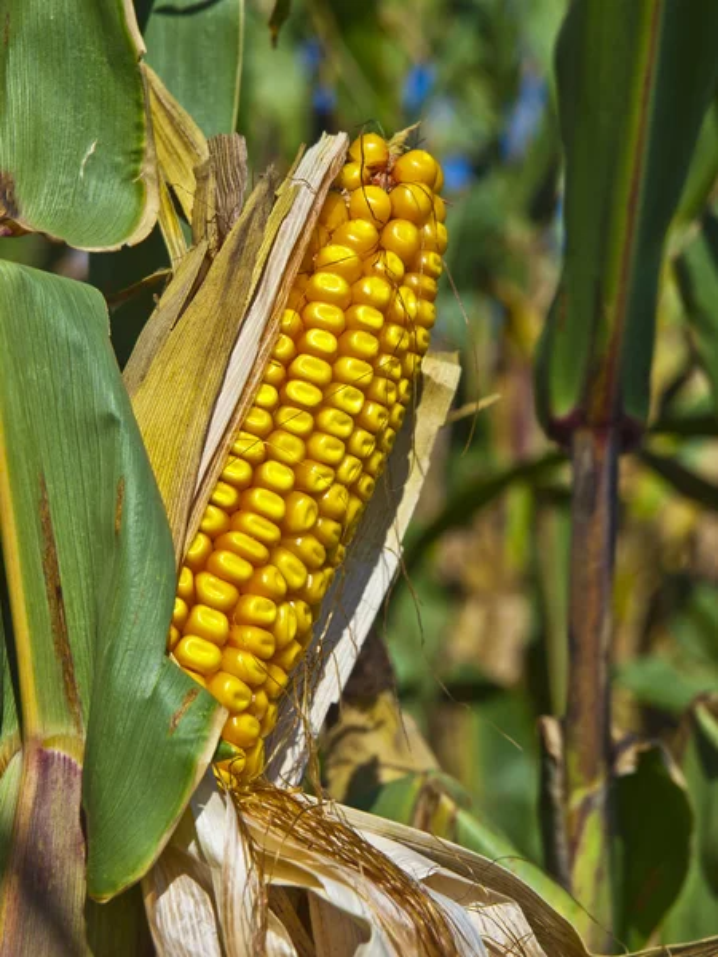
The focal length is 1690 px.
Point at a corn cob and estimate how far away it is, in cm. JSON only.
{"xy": [313, 441], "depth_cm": 47.0}
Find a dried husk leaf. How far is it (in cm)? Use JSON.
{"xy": [361, 576], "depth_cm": 52.1}
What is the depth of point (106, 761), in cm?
42.2
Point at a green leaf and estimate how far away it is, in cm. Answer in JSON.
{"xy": [650, 841], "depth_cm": 65.4}
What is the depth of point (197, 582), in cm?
45.7
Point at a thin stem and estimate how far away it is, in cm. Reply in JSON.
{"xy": [589, 673], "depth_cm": 61.4}
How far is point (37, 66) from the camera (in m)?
0.48
